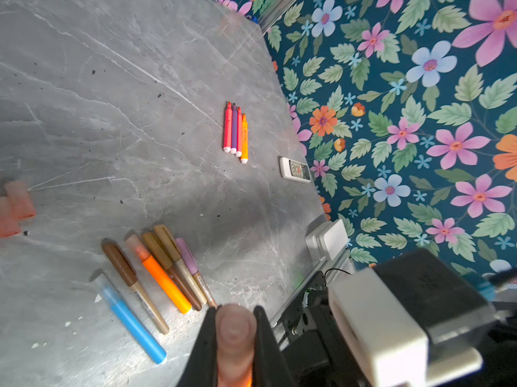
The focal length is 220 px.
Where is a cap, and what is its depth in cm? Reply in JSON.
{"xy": [186, 255], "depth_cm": 33.2}
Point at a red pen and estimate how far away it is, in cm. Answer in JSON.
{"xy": [227, 112], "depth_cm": 48.0}
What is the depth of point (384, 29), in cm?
55.7
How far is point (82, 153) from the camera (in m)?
0.279
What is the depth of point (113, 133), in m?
0.313
